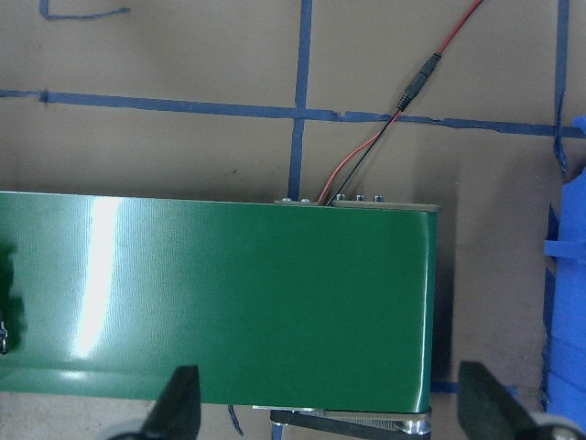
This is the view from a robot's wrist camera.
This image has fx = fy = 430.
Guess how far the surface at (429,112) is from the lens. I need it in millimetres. 388
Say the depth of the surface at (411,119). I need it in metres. 0.39
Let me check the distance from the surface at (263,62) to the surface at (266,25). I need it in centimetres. 3
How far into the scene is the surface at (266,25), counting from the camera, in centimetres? 39
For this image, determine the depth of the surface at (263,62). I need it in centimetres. 39
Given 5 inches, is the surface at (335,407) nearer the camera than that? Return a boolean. False
